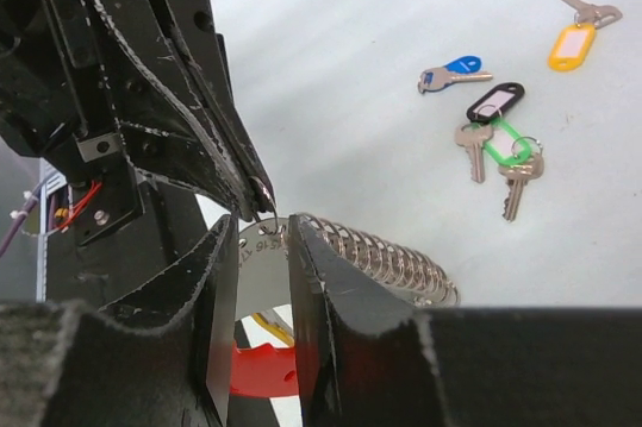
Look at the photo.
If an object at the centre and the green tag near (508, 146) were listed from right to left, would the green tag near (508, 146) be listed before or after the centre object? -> Before.
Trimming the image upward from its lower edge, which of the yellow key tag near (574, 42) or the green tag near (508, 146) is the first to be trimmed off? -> The green tag.
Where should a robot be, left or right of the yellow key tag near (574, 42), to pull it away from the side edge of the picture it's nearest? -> Left.
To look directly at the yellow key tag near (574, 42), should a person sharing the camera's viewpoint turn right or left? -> Right.
